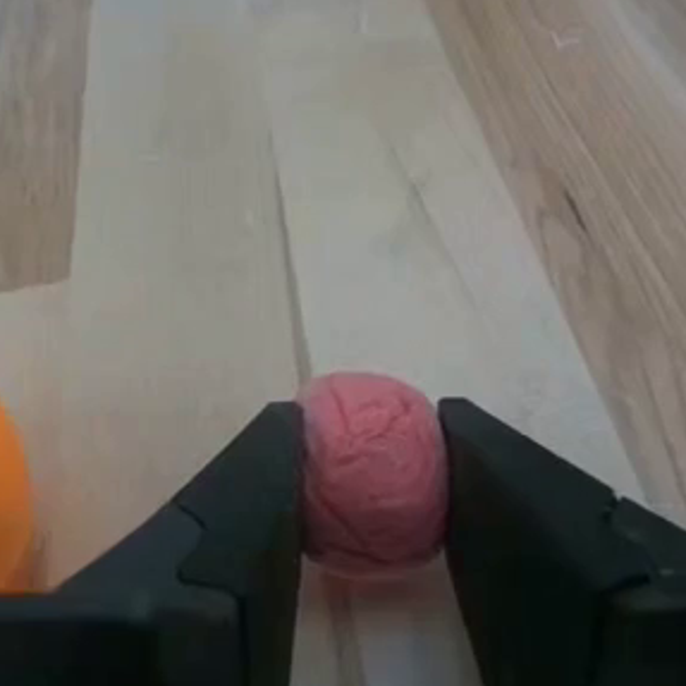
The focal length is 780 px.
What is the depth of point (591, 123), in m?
0.16
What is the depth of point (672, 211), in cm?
13.9
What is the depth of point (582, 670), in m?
0.06
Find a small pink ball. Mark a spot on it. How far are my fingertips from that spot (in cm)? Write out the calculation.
Where the fingertips would meet: pixel (371, 430), depth ≈ 10.9 cm
Small pink ball: pixel (374, 472), depth ≈ 9.1 cm
Forward = object depth - fingertip depth = 9.1 - 10.9 = -1.8 cm
Right of the fingertips ≈ -0.1 cm
Down from the fingertips ≈ 0.2 cm
Distance = √(forward² + right² + down²) = √((-1.8)² + (-0.1)² + 0.2²) = 1.8 cm
